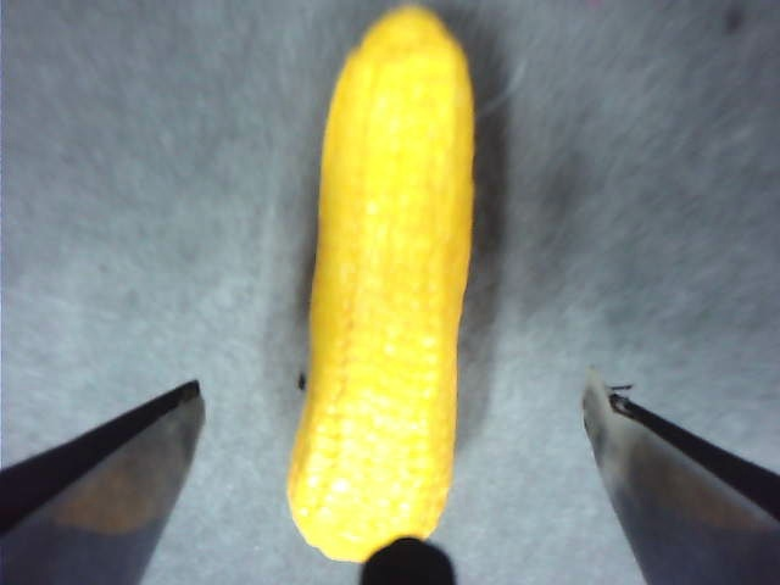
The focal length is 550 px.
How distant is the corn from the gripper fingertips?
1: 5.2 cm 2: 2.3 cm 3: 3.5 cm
2
